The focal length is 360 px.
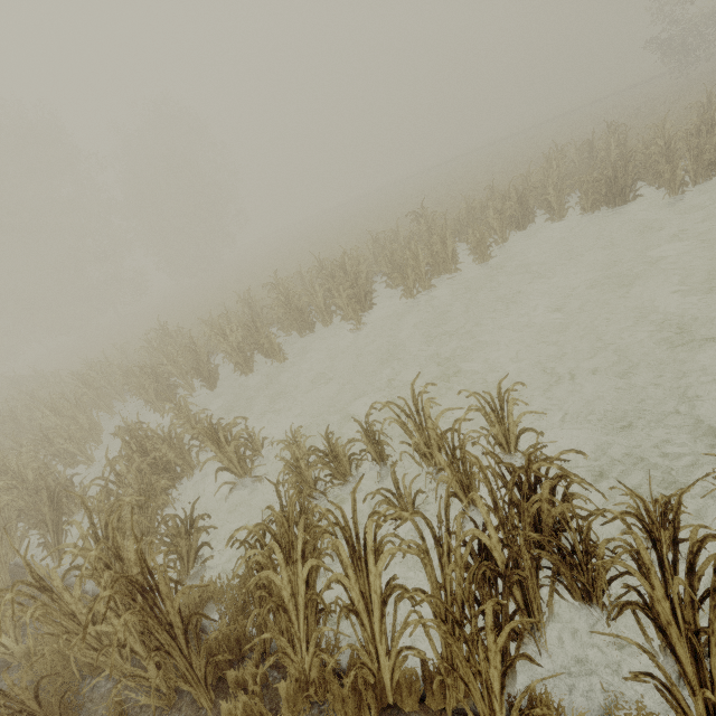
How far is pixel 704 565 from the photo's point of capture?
2586 millimetres

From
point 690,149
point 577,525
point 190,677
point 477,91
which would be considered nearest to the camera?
point 577,525

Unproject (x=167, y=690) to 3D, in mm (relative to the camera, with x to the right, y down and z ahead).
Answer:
(-1826, 3187, 3428)

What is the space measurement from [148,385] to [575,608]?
1087cm

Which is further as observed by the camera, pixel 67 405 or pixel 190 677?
pixel 67 405

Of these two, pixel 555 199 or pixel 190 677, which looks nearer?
pixel 190 677

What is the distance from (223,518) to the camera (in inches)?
261

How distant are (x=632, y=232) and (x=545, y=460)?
10.3 metres

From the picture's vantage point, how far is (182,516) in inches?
276

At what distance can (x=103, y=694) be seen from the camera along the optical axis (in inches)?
151

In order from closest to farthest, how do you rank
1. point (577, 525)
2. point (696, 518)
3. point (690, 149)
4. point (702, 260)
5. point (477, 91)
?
point (577, 525) → point (696, 518) → point (702, 260) → point (690, 149) → point (477, 91)

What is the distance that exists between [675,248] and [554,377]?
5.45 meters

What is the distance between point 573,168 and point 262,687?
1800cm

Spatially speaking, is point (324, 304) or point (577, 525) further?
point (324, 304)

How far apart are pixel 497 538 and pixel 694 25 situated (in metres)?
33.6

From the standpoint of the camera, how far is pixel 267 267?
25.9 meters

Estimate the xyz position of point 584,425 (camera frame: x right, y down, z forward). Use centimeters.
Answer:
(336, 100, 531)

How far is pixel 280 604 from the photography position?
10.3 feet

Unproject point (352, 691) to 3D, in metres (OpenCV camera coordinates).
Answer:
(-0.04, 2.73, 2.92)
